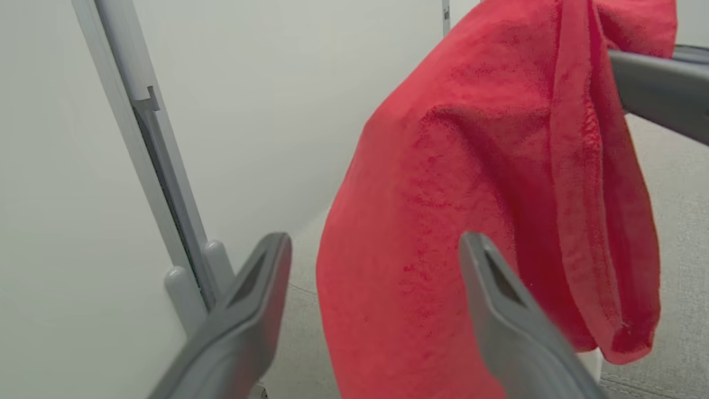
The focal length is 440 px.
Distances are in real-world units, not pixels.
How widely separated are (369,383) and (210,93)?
2.047 ft

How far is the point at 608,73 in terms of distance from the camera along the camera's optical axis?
149mm

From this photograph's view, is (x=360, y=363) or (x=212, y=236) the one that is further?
(x=212, y=236)

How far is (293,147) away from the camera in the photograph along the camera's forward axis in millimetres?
898

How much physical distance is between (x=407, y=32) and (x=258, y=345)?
50.62 inches

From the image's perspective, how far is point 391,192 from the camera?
17.6cm

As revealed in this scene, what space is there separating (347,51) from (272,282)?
99.1 cm

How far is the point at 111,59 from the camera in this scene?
0.581m

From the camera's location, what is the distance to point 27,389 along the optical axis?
1.739 ft

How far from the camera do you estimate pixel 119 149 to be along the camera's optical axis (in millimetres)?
600

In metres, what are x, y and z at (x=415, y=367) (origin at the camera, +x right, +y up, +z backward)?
(0.025, -0.068, -0.174)

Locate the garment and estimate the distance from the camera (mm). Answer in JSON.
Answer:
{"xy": [496, 173], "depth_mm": 164}

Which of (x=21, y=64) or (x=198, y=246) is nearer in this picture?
(x=21, y=64)

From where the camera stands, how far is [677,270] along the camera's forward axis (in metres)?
0.330

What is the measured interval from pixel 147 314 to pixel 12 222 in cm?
22.6

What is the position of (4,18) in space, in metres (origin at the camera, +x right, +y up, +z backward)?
(-0.365, 0.189, -0.479)

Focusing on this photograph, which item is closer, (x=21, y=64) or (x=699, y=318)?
(x=699, y=318)

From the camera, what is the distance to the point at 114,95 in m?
0.588
